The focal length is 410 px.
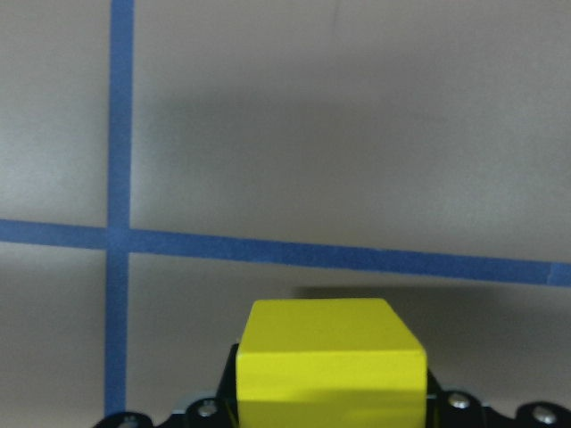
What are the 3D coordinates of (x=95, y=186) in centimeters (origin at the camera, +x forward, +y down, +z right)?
(17.9, -1.3, -8.3)

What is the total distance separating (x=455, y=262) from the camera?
0.172 metres

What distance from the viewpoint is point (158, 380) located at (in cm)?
18.6

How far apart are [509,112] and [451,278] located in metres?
0.071

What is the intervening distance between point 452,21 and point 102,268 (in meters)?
0.179

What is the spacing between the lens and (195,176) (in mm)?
176

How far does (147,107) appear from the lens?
0.571ft

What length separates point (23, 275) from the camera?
0.185m

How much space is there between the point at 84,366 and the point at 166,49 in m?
0.145

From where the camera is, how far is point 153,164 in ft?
0.579

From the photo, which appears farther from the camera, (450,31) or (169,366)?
(169,366)

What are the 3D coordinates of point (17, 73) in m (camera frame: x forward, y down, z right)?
(0.176, -0.061, -0.116)

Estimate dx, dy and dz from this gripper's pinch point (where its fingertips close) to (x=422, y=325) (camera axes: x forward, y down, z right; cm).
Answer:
(1.5, -1.1, 4.5)

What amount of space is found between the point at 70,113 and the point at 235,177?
76mm

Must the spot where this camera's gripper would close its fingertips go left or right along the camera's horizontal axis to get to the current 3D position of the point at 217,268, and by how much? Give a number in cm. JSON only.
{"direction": "left", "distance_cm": 4.3}

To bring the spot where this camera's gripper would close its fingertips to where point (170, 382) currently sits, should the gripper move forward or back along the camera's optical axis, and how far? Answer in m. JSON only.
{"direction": "forward", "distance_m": 0.026}

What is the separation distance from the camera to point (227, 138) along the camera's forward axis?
0.569 feet

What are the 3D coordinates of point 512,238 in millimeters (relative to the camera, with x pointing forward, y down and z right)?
(170, 9, 92)

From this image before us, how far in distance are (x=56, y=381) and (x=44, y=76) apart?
0.447 feet

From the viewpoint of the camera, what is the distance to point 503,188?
0.168 m

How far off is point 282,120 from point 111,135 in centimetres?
7.3

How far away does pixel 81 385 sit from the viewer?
18.9cm

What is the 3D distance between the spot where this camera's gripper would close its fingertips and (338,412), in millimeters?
49
